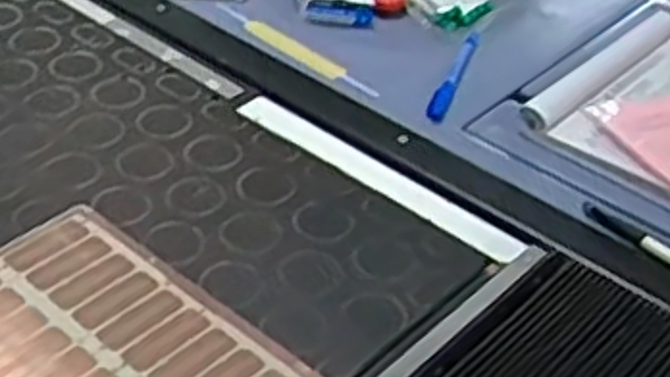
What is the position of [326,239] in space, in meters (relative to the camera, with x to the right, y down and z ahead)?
(-0.006, 0.035, 0.748)

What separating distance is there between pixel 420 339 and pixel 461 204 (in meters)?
0.142

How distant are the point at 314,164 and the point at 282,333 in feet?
0.588

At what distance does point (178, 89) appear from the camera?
0.892 m

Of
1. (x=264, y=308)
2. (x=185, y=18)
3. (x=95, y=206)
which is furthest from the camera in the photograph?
(x=185, y=18)

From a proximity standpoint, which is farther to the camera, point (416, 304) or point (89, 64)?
point (89, 64)

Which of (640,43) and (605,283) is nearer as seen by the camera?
(605,283)

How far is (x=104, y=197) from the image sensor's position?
30.23 inches

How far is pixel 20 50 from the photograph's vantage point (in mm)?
920

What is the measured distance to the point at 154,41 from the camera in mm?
951

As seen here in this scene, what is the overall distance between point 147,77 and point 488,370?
15.53 inches

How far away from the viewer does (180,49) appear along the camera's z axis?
95.0 centimetres

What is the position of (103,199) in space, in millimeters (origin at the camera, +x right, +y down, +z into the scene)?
(-163, 7, 764)

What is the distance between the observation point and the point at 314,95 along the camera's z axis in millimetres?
900

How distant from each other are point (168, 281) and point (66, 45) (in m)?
0.314

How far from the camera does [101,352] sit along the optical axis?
2.172 feet

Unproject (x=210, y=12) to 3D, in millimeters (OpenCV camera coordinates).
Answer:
(-113, -161, 987)

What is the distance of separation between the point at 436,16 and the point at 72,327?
507mm

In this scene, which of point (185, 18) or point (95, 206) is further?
point (185, 18)

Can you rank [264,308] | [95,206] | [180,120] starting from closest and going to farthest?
[264,308]
[95,206]
[180,120]

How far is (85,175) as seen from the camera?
79.0 centimetres

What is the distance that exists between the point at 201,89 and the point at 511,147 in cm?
25.7

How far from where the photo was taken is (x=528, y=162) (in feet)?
2.737
